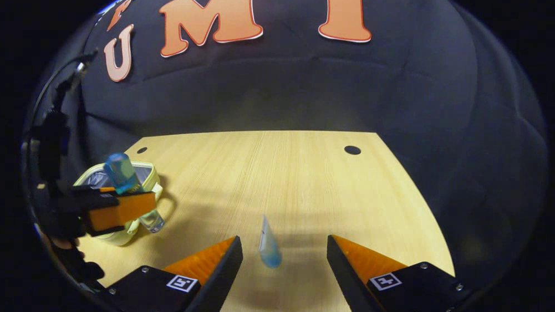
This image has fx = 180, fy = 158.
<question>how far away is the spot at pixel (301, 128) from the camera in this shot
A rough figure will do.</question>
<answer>0.66 m</answer>
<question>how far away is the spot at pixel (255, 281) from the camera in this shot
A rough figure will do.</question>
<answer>0.22 m</answer>
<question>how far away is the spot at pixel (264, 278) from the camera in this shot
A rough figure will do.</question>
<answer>0.22 m</answer>
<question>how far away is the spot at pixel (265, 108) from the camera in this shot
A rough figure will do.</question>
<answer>0.61 m</answer>
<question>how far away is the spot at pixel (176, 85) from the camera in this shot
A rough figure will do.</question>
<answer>0.54 m</answer>
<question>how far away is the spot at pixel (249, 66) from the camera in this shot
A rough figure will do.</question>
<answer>0.50 m</answer>
